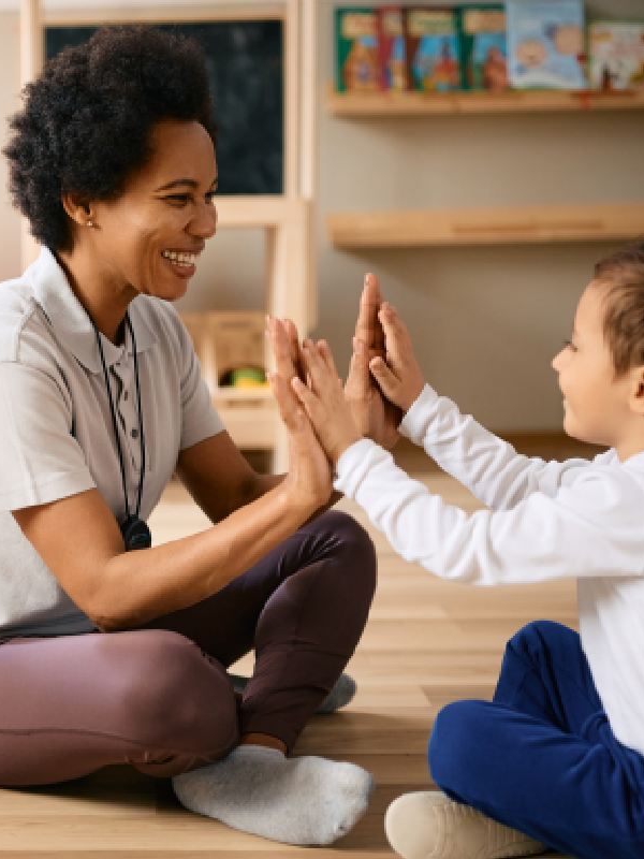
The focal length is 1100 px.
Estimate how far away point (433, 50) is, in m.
3.639
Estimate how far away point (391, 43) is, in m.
3.648
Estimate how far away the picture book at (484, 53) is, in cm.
362.9
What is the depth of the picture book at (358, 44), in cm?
365.8
